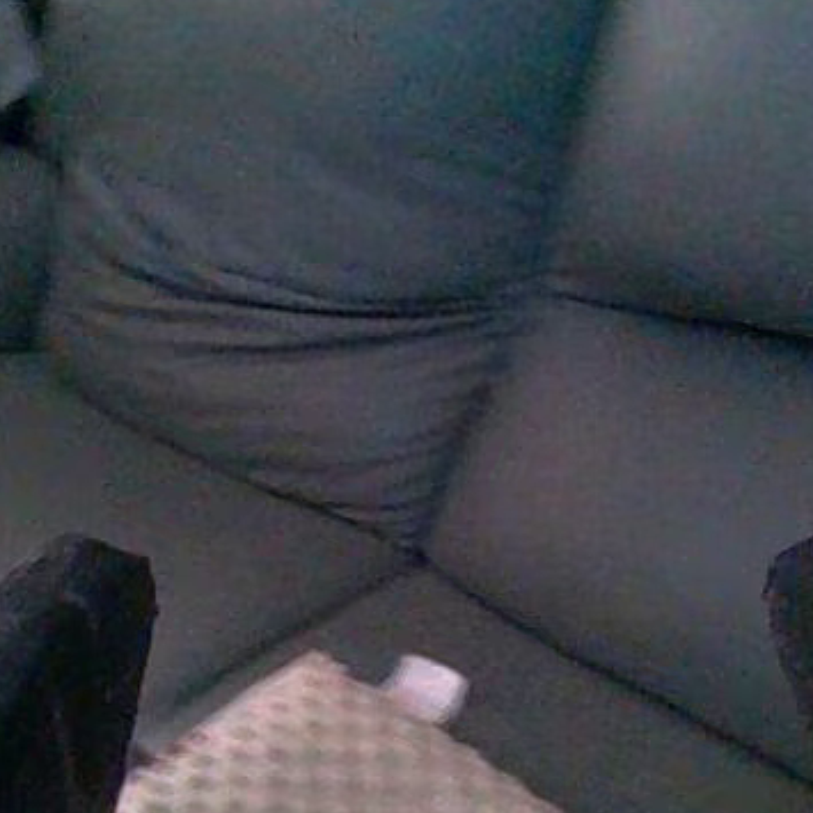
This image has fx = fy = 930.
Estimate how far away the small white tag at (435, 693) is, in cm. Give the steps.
Physical span: about 5.2 cm
Edge pixels: (392, 672), (462, 707)
Span in pixels = sqrt((462 - 392)^2 + (707 - 672)^2) = 78 px
Depth = focal length * physical span / span in pixels = 930 * 5.2 / 78 = 62.0 cm
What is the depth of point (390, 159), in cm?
71.1
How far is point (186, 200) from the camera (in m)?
0.82
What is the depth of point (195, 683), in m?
0.62
